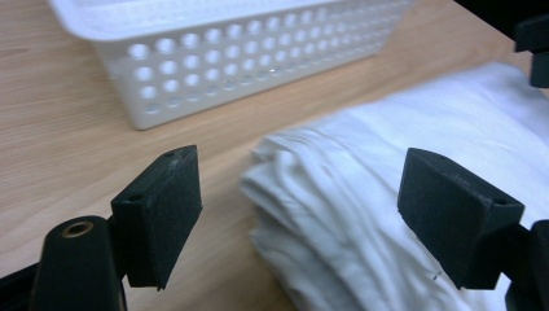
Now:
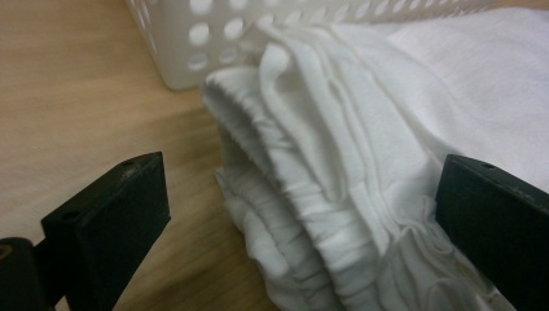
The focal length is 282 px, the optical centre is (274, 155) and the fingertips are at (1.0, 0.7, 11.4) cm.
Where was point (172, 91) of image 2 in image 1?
[140, 130]
